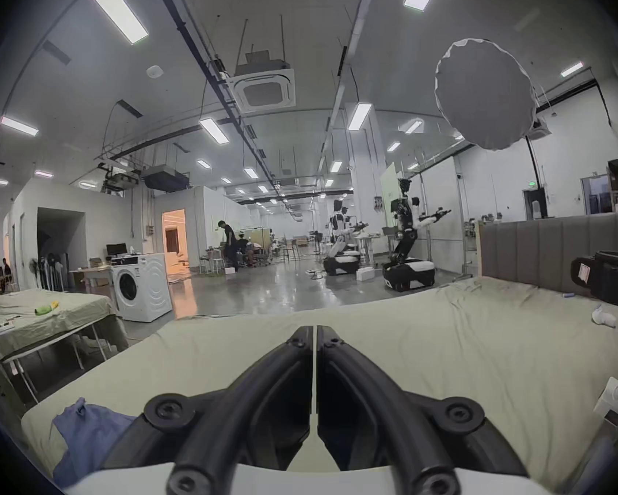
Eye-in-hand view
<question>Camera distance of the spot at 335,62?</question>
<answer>12.9 ft</answer>
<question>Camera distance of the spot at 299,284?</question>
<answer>13.0 ft</answer>
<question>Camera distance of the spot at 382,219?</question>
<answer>20.1 ft</answer>
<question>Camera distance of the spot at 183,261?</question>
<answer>22.8 ft</answer>
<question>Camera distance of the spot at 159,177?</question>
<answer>17.6 ft</answer>
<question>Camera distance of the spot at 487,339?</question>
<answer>1.5 ft</answer>
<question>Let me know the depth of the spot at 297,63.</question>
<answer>12.9 ft</answer>
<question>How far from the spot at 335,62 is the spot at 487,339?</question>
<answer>20.2 ft</answer>
